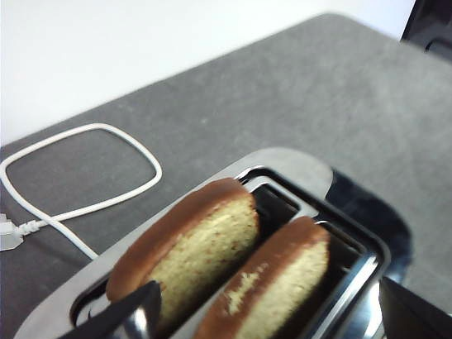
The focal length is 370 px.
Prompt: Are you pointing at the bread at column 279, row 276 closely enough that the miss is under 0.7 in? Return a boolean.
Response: False

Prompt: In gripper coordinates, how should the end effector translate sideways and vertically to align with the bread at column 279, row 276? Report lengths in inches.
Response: Move the gripper 0.1 in right and 1.2 in down.

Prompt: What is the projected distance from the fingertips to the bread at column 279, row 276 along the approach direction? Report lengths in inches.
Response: I'd say 2.3 in.

